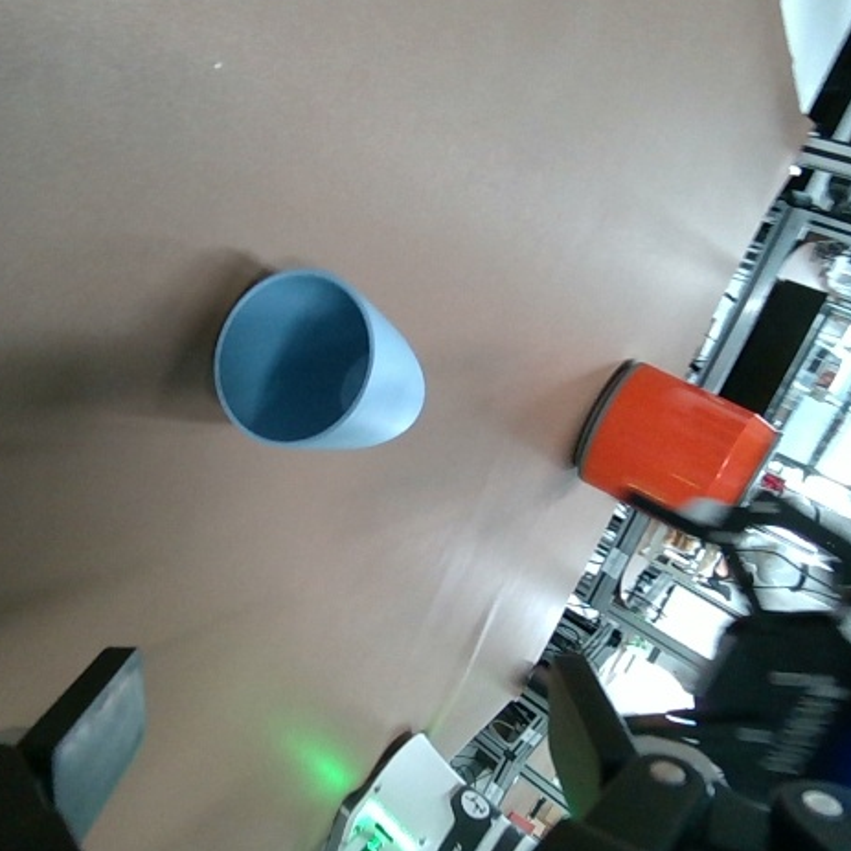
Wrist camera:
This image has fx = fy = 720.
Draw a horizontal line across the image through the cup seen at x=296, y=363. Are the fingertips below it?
yes

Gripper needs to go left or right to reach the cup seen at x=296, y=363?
left

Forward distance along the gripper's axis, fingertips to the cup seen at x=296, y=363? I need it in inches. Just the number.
8.2

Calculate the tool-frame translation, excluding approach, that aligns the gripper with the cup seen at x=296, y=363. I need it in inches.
left: 1.5, up: 3.0

